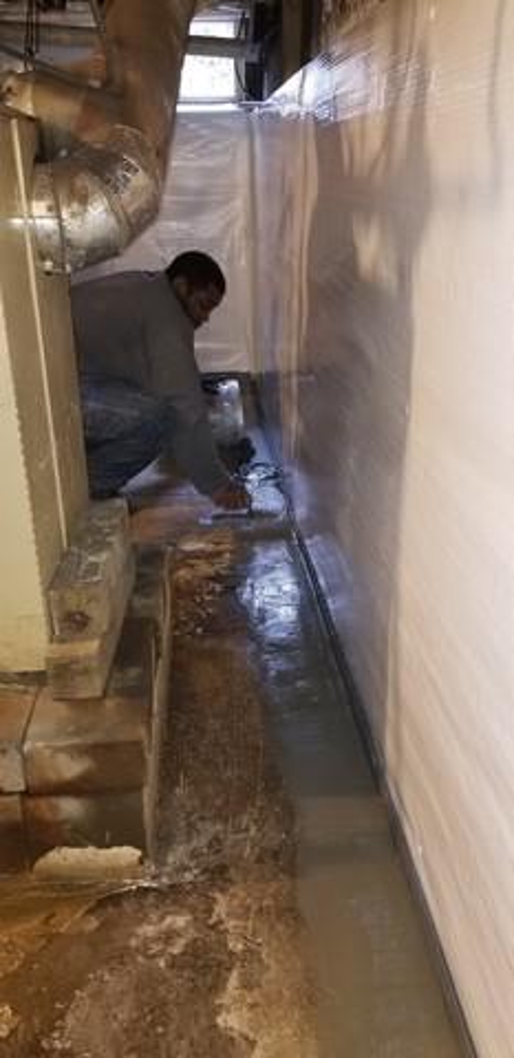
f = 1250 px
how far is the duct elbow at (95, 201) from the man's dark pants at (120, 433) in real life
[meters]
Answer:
1.34
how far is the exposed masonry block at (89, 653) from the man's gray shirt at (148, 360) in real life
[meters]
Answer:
1.39
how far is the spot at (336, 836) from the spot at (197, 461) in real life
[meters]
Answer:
1.39
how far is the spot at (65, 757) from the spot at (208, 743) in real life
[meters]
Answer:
0.49
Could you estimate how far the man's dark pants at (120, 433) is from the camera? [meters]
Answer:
3.86
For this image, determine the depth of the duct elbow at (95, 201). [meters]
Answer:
2.58
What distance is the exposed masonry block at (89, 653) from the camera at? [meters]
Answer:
2.61
